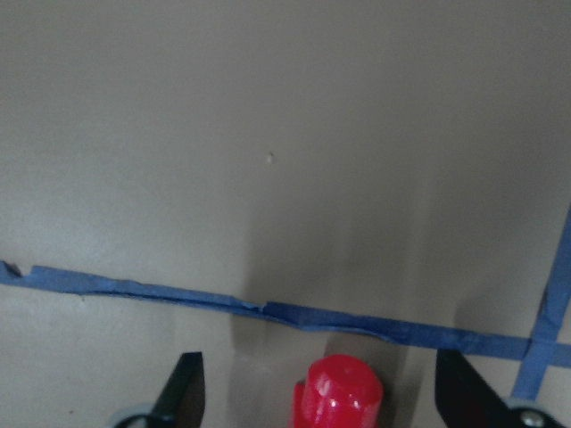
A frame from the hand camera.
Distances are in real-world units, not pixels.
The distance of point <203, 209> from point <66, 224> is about 2 inches.
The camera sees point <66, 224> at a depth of 6 inches.
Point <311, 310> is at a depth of 6 inches.
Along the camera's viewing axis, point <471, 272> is 6 inches out.
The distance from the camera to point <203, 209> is 6 inches.
